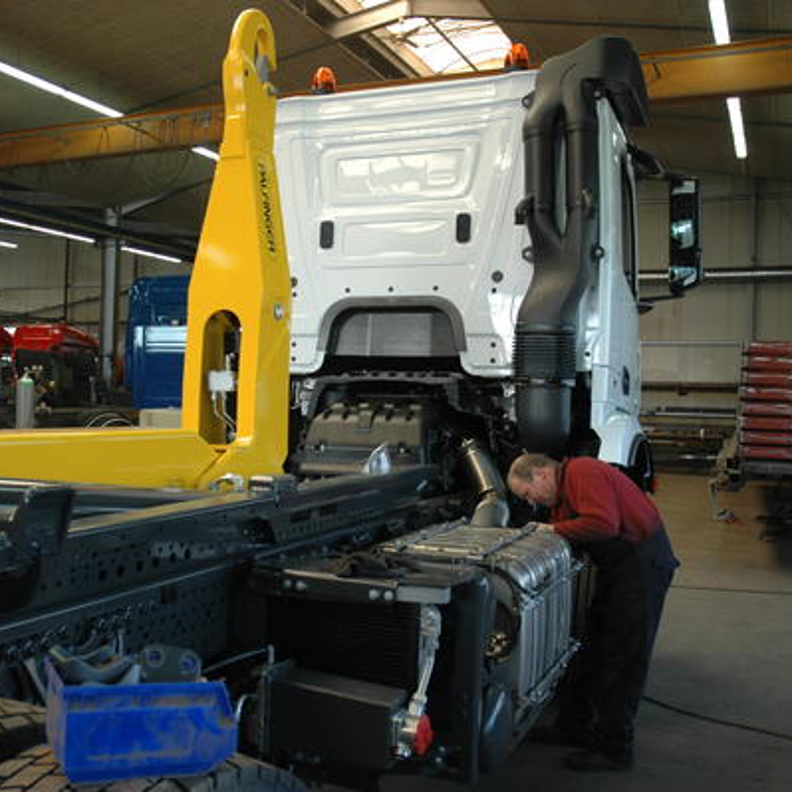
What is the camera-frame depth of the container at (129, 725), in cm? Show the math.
Opposite edges: (46, 723), (237, 732)
Actual size across the line of sight ≈ 27.8 cm
Apparent size = √((237 − 46)² + (732 − 723)²) = 191 px
Focal length ≈ 890 px
Distance from the camera = focal length × actual size ÷ apparent size = 890 × 27.8 ÷ 191 = 129.5 cm
